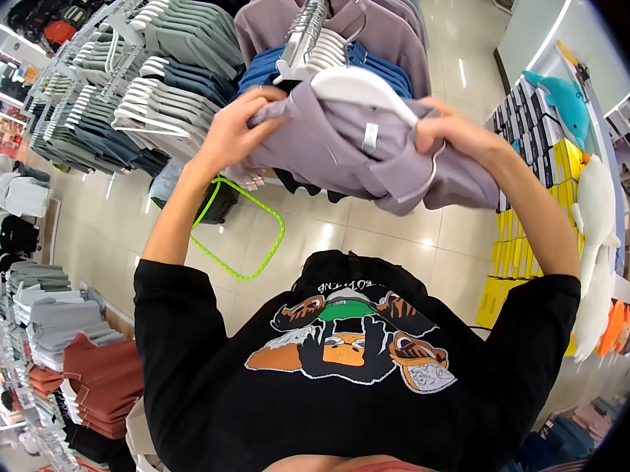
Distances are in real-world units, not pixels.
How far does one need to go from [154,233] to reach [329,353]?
296 mm

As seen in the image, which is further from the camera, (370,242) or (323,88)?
(370,242)

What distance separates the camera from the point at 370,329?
0.954ft

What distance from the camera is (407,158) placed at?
22.0 cm

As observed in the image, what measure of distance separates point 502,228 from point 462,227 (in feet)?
1.023

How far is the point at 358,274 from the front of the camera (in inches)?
19.09

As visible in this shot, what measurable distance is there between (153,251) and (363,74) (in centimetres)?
35.4

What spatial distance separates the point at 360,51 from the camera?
1.397ft

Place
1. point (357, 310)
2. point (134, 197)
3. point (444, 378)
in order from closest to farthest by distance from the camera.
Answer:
point (444, 378) < point (357, 310) < point (134, 197)

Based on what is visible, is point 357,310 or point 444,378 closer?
point 444,378

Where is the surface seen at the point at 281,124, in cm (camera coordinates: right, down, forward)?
(-4.3, -15.2, 30.5)

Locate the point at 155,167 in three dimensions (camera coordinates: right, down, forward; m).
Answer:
(-0.839, -0.369, 1.045)

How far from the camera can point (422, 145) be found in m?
0.218

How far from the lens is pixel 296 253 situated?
1521mm

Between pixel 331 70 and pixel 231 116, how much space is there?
0.158m

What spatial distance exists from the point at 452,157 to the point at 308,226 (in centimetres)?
132.0

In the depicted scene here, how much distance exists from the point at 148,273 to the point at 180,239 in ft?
0.247

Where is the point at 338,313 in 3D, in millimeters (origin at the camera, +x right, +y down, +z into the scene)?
(36, 112, 341)

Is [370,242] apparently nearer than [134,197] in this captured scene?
Yes

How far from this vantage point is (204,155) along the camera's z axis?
0.300 metres

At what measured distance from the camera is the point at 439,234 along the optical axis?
4.666 ft

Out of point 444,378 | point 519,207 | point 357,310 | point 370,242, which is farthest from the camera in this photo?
point 370,242

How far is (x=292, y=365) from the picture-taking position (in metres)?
0.238
